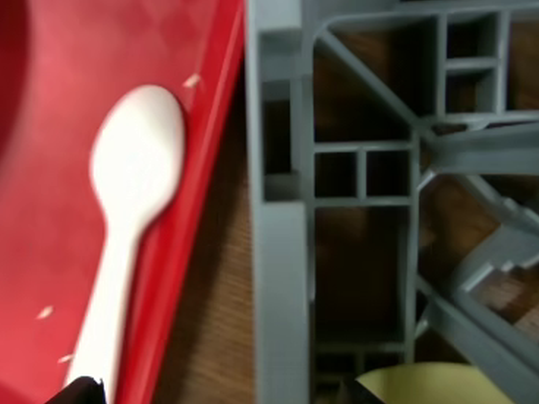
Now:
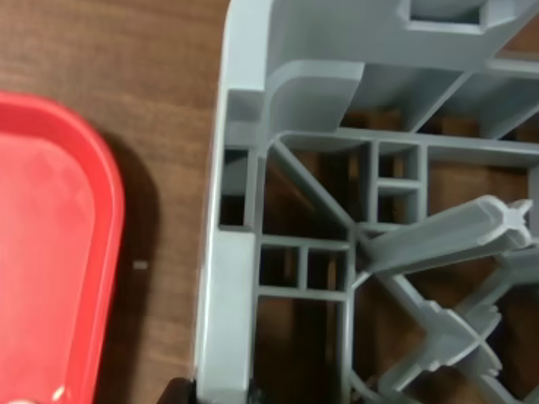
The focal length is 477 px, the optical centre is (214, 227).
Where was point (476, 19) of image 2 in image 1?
out of view
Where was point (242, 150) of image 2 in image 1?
moved
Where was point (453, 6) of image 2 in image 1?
out of view
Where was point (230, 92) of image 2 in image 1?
moved
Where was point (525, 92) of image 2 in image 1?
out of view
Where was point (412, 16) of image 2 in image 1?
out of view
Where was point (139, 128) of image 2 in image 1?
out of view
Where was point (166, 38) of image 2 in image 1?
out of view
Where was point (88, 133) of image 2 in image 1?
out of view
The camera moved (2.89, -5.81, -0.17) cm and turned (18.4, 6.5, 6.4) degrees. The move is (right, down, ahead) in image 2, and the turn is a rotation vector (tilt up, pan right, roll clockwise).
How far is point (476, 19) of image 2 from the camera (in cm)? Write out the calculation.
Same point in image 1: out of view, so can't triangulate
Estimated depth ~ 13.3 cm
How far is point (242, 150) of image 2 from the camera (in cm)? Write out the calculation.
Same point in image 1: it moved, so can't triangulate
Estimated depth ~ 9.9 cm
